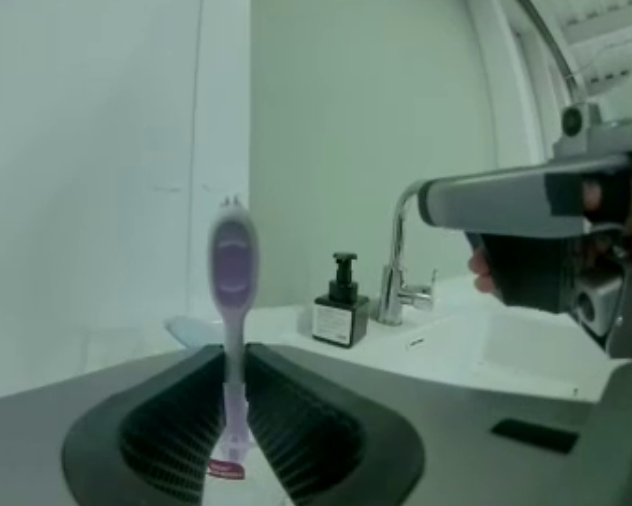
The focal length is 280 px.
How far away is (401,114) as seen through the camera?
3.089 feet

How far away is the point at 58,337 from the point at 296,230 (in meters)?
0.55

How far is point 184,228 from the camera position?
37.1 cm

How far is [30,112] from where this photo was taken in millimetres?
221

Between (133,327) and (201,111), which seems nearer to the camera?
(133,327)

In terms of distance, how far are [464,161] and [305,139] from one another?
34.80 inches

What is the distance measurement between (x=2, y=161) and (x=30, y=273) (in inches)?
6.32

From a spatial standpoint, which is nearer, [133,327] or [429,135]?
[133,327]

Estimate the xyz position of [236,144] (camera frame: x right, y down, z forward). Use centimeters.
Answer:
(-12.0, -17.1, 40.9)

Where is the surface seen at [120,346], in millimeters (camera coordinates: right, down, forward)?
(-264, 142, 327)

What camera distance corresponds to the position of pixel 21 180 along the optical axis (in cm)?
22.8

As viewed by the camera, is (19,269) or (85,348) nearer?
(19,269)

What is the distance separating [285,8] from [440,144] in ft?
2.56

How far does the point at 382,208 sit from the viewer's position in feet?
2.94

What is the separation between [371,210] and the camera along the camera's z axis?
2.845 ft

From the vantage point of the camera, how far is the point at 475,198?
5.18 inches

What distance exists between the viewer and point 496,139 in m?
1.49
